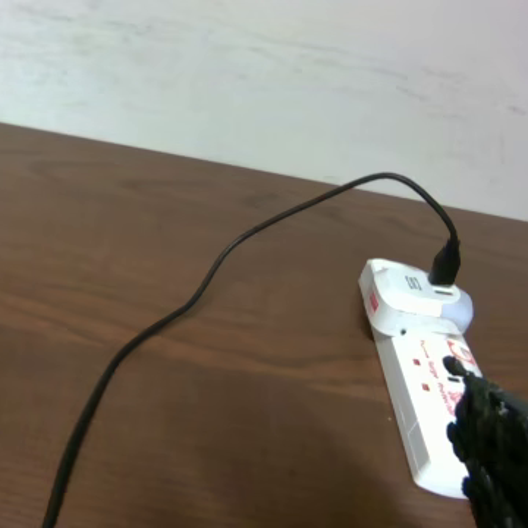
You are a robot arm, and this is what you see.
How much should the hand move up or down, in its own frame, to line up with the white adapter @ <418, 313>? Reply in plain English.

In the tool frame, the vertical correction needed to align with the white adapter @ <418, 313> is 9.6 cm down.

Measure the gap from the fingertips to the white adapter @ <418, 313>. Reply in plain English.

Straight-line range from the fingertips to the white adapter @ <418, 313>: 27.4 cm.

